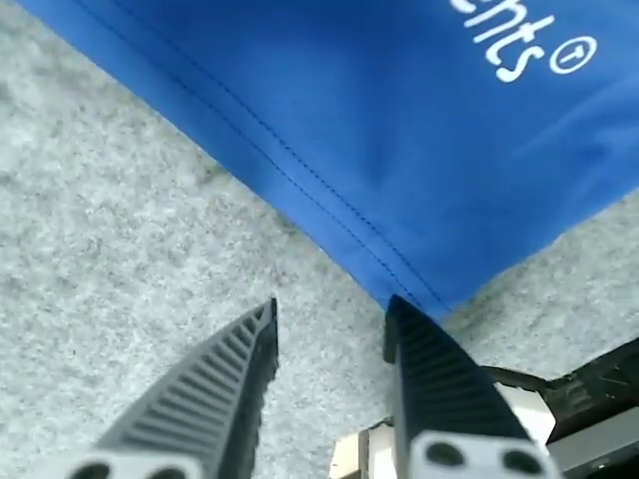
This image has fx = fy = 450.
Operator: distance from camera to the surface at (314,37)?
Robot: About 4.7 inches
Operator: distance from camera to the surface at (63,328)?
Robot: About 6.8 inches
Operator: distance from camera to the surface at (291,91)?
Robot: About 5.0 inches
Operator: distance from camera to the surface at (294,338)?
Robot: About 7.5 inches
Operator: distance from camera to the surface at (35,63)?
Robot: About 4.5 inches
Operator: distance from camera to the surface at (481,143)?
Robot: About 5.8 inches
